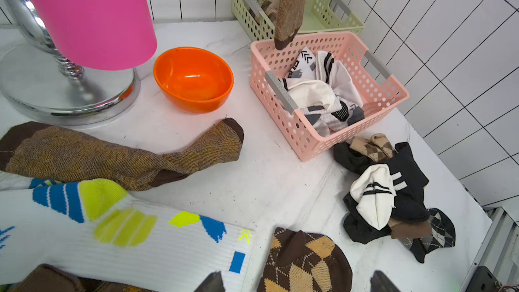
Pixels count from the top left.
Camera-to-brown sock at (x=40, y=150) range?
0.23 m

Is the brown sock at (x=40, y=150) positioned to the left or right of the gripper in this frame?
left

